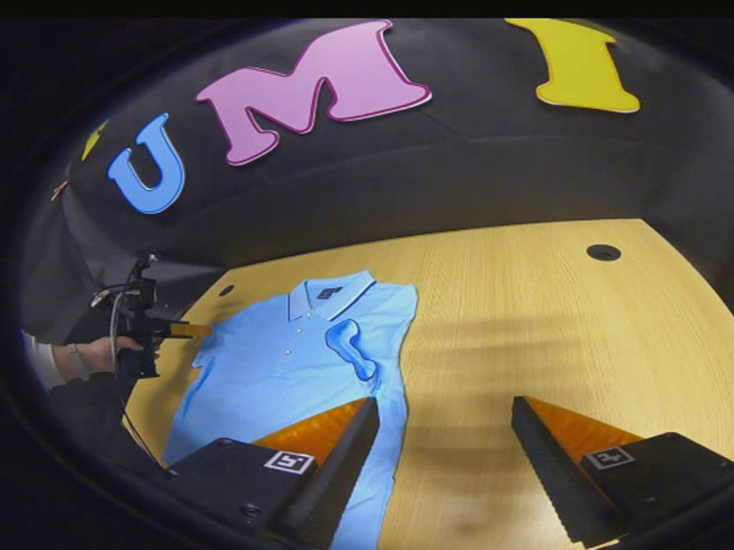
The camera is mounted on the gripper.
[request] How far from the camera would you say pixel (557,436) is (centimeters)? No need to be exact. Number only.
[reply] 7
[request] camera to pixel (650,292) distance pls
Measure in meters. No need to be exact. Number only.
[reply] 0.22
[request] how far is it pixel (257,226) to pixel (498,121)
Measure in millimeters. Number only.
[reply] 570
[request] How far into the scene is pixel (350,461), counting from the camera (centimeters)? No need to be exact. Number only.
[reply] 8
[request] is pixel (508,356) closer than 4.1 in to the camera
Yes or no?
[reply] No
